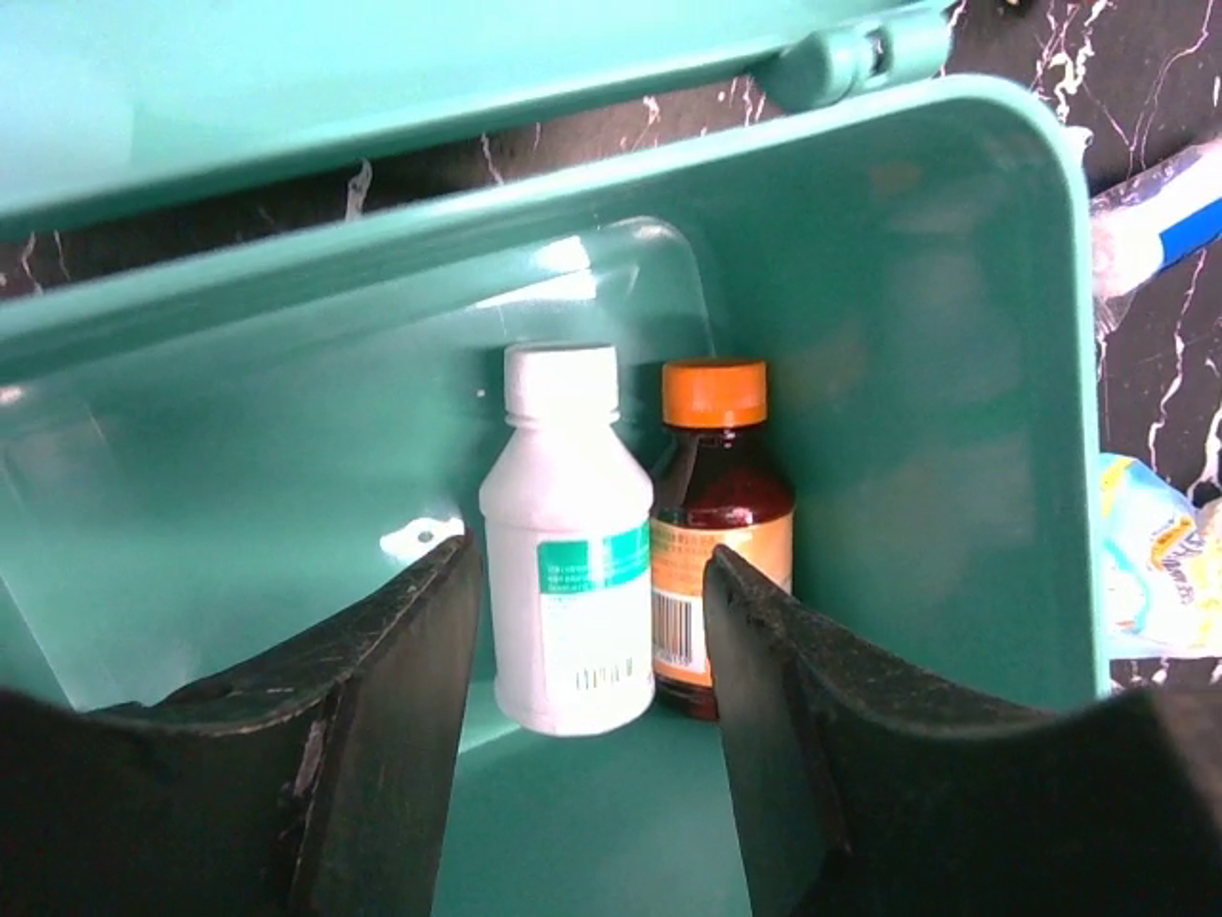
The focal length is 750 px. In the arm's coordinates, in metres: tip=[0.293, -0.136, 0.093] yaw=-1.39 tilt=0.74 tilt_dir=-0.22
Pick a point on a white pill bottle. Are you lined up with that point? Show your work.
White pill bottle: pixel (566, 495)
Where the gripper would land if it went straight down: (541, 513)
Offset right in the image: about 0.006 m
Offset up in the image: about 0.004 m
Image right, in the arm's axes = (cos(yaw), sin(yaw)) = (cos(-1.39), sin(-1.39)) = (0.180, -0.984)
Image up, in the arm's axes = (-sin(yaw), cos(yaw)) = (0.984, 0.180)
Move = offset right * image right + offset up * image up = 0.006 * (0.180, -0.984) + 0.004 * (0.984, 0.180) = (0.005, -0.005) m
New position = tip + move = (0.293, -0.136) + (0.005, -0.005) = (0.298, -0.141) m
Length of the move = sqrt(0.005^2 + (-0.005)^2) = 0.007 m
Lined up (within 0.02 m)? 0.007 < 0.02, so yes
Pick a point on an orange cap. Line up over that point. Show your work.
Orange cap: pixel (711, 392)
Where the gripper would land if it went straight down: (541, 513)
Offset right in the image: about 0.051 m
Offset up in the image: about 0.026 m
Image right, in the arm's axes = (cos(yaw), sin(yaw)) = (cos(-1.39), sin(-1.39)) = (0.180, -0.984)
Image up, in the arm's axes = (-sin(yaw), cos(yaw)) = (0.984, 0.180)
Move = offset right * image right + offset up * image up = 0.051 * (0.180, -0.984) + 0.026 * (0.984, 0.180) = (0.035, -0.046) m
New position = tip + move = (0.293, -0.136) + (0.035, -0.046) = (0.328, -0.182) m
Length of the move = sqrt(0.035^2 + (-0.046)^2) = 0.058 m
Lined up already (within 0.02 m)? 0.058 >= 0.02, so no
